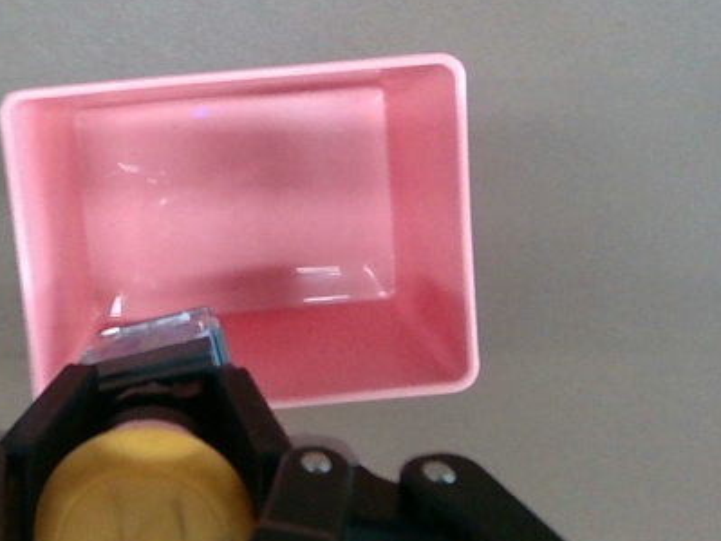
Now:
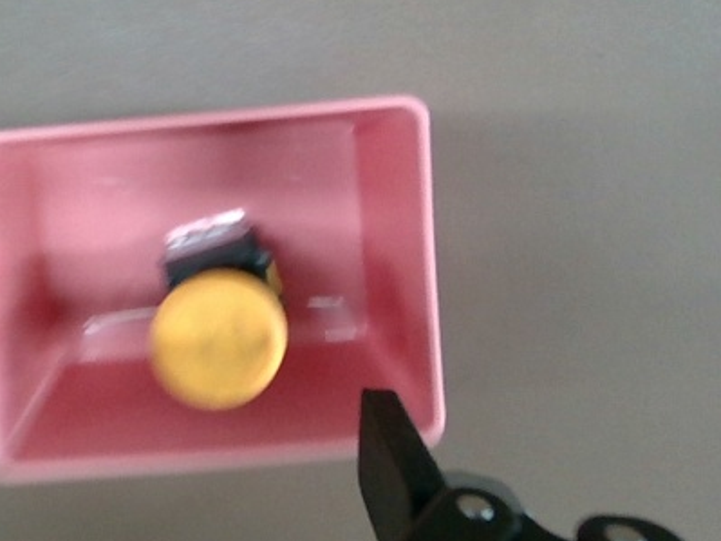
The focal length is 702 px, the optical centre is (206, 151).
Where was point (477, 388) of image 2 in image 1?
[505, 348]
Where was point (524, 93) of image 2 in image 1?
[551, 59]
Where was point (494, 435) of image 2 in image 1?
[521, 394]
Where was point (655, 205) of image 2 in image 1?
[678, 168]
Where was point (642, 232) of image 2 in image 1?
[665, 195]
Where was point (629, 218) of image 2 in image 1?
[653, 181]
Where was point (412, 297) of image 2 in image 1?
[449, 252]
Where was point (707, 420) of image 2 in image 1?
out of view
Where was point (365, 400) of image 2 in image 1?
on the gripper
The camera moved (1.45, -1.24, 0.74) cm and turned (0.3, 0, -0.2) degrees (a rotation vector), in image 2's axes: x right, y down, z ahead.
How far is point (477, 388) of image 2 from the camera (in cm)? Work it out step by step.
In image 1: (505, 348)
Lens distortion: small
Corrected for the turn = (505, 348) rotated by (-0.3, 0, 0.2) degrees = (505, 353)
Shift in y = 353 - 388 = -35 px
Pixels from centre = 353 - 151 = 202 px
Depth = (focal length × move down - pixels from centre × move ahead) / shift = (702 × (-1.24) - 202 × 0.74) / (-35) = (-870.48 - 149.48) / (-35) = -1019.96 / (-35) = 29.1 cm
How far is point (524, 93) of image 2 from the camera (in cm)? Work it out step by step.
In image 1: (551, 59)
Lens distortion: small
Corrected for the turn = (551, 59) rotated by (-0.3, 0, 0.2) degrees = (551, 64)
Shift in y = 64 - 93 = -29 px
Pixels from centre = 64 - 151 = -87 px
Depth = (focal length × move down - pixels from centre × move ahead) / shift = (702 × (-1.24) - (-87) × 0.74) / (-29) = (-870.48 - (-64.38)) / (-29) = -806.1 / (-29) = 27.8 cm
